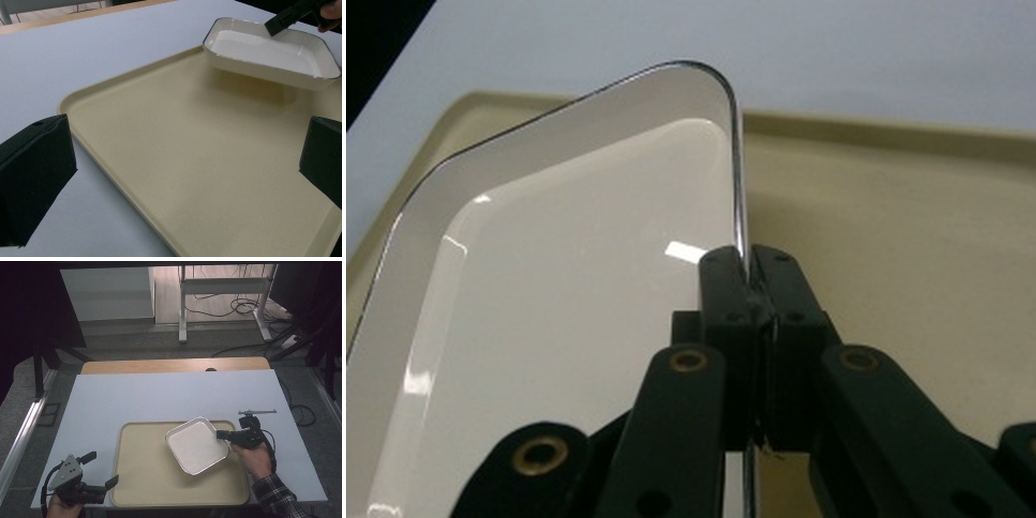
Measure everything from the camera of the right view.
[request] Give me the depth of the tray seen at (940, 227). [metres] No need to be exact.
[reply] The depth of the tray seen at (940, 227) is 0.14 m.
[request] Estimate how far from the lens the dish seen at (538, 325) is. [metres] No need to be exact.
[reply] From the lens, the dish seen at (538, 325) is about 0.19 m away.
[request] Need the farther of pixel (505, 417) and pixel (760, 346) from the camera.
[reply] Of pixel (505, 417) and pixel (760, 346), the one farther from the camera is pixel (505, 417).
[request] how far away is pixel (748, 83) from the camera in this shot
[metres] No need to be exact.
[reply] From the viewpoint of this photo, pixel (748, 83) is 0.21 m away.
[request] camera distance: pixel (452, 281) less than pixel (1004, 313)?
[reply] No.
